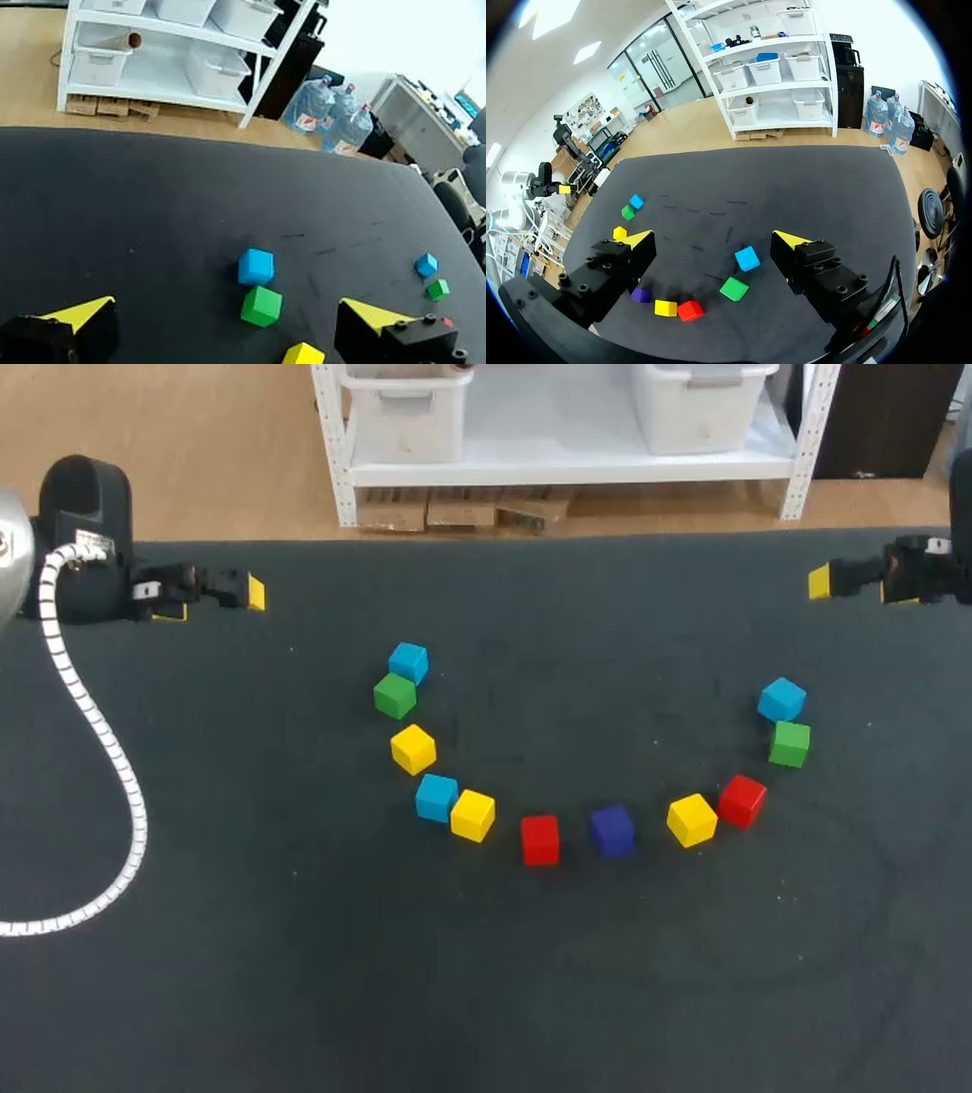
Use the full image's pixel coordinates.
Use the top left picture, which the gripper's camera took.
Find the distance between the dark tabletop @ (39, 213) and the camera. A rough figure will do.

Approximately 267 mm.

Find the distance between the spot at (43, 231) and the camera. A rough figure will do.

Approximately 257 mm.

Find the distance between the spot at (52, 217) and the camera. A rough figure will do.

Approximately 273 mm.

